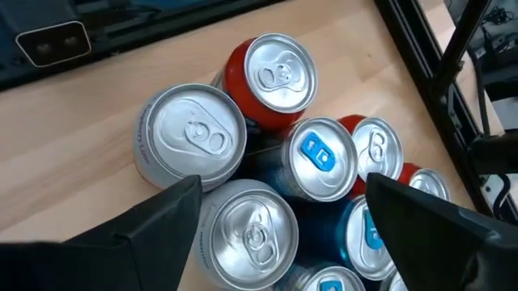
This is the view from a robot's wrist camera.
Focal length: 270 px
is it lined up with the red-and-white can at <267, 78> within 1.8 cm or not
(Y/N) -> N
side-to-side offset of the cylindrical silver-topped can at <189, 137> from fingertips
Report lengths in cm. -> Left 4.6 cm
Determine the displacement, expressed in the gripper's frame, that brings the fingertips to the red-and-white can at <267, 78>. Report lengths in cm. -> Left 0.2 cm, up 3.7 cm, forward 8.2 cm
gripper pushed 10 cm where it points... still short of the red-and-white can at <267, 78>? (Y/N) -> N
